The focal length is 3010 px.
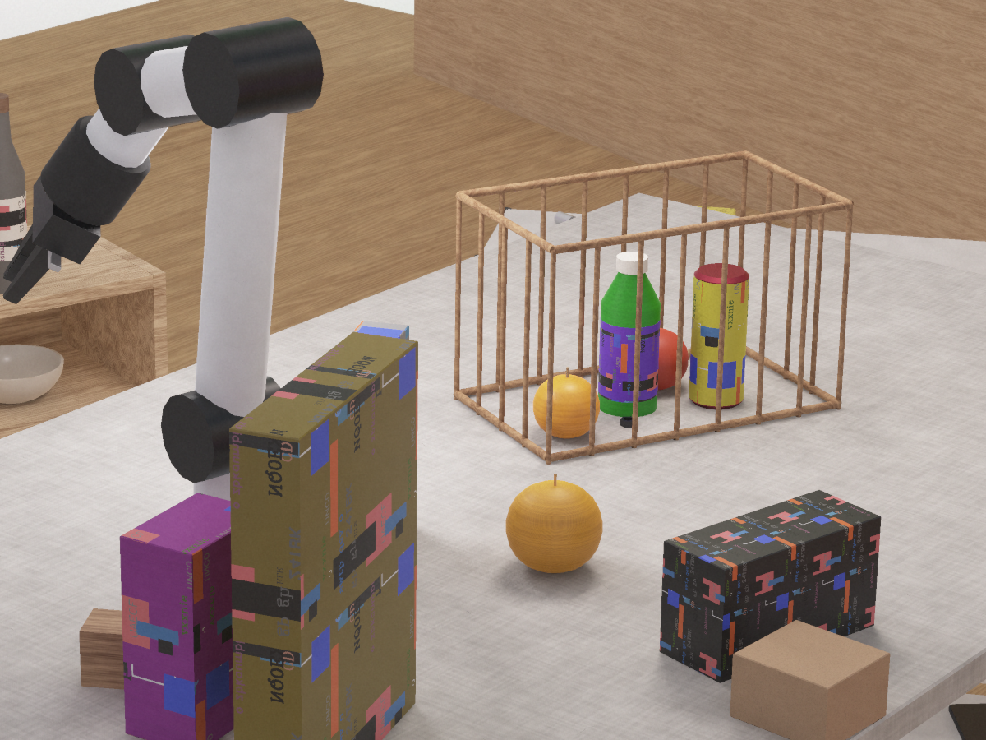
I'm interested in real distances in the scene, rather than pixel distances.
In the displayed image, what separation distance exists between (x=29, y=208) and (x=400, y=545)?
173.68 inches

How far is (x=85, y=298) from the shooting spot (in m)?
3.558

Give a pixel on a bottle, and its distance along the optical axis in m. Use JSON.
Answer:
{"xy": [624, 341], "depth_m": 2.858}

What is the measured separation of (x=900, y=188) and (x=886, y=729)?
13.013 feet

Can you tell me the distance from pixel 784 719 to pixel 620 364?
0.667m

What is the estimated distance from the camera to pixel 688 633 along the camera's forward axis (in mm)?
2369

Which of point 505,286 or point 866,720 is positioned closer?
point 866,720

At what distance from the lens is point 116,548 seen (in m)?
2.577

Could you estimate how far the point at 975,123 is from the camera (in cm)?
596.4

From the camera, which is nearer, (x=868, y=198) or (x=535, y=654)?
(x=535, y=654)

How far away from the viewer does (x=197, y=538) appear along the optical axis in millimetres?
2198

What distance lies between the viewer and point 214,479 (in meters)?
2.391

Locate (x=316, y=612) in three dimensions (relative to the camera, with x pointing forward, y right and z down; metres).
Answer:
(2.095, -0.123, 0.169)

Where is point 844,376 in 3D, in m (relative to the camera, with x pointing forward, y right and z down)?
(2.997, 0.350, 0.007)

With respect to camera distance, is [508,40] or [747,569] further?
[508,40]

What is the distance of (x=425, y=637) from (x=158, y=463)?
0.439 metres

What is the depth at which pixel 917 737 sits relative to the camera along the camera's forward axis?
423.3 centimetres

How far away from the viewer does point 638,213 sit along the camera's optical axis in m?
3.493
